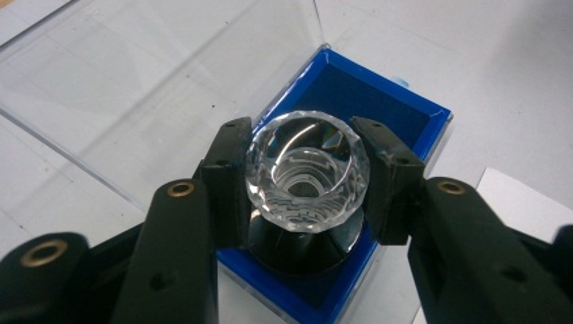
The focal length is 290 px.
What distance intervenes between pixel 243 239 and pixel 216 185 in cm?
1.9

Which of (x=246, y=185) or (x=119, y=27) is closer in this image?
(x=246, y=185)

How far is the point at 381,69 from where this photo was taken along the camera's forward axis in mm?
192

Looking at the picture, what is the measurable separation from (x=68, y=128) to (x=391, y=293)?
0.652 feet

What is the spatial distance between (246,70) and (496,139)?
15.8 centimetres

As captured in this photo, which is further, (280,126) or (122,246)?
(280,126)

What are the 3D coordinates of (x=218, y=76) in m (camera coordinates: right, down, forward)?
(-0.044, -0.056, 0.189)

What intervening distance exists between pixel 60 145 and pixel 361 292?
18.2 centimetres

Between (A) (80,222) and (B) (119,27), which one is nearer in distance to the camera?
(A) (80,222)

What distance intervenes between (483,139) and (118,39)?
0.25 metres

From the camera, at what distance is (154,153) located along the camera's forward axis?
6.52 inches

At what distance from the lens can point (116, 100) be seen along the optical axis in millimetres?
180

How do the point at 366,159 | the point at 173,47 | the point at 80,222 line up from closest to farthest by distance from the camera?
the point at 366,159 → the point at 80,222 → the point at 173,47

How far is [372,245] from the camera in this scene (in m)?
0.13

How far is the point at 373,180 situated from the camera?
0.09 metres

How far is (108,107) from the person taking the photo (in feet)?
0.59

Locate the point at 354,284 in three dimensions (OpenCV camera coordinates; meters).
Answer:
(0.029, 0.052, 0.124)

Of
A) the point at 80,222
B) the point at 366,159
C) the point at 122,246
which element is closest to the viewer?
the point at 122,246

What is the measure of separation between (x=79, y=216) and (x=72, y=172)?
27 mm

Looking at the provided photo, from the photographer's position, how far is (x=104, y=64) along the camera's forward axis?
7.59 inches

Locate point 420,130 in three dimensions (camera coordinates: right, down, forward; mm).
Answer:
(72, -17, 156)

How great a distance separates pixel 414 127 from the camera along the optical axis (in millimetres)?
157

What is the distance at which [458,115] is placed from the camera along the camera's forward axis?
178 mm
